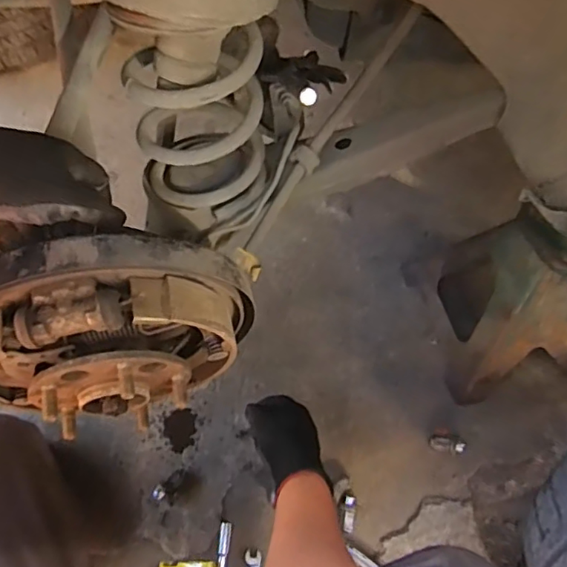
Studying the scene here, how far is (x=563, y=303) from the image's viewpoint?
0.744 m

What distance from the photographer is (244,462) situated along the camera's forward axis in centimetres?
80.2

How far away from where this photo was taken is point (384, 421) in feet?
2.768

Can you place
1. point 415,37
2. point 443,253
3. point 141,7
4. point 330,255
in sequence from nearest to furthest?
point 141,7
point 415,37
point 443,253
point 330,255

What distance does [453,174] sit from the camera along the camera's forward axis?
1128 mm

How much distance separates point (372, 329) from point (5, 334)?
64.1 centimetres

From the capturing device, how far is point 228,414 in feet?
2.762

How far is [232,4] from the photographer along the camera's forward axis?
0.403 metres

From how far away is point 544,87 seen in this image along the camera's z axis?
515 millimetres

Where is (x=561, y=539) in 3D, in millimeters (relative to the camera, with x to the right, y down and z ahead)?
(187, 172, 365)

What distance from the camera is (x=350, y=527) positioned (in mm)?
744

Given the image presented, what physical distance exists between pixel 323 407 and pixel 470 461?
0.229m

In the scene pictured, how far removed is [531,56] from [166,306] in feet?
1.293

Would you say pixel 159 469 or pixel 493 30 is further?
pixel 159 469

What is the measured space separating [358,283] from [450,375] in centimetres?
21.8

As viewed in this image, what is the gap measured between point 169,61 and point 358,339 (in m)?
0.568

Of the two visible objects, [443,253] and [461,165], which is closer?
[443,253]

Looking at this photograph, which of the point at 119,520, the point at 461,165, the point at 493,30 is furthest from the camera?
the point at 461,165

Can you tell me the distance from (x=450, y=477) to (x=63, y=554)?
0.530 m

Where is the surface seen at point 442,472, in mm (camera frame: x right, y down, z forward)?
(234, 277, 798)

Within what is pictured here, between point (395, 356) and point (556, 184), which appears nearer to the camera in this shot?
point (556, 184)

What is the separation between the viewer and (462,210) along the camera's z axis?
104.4 centimetres

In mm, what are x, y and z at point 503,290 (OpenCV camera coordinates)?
(307, 10, 761)
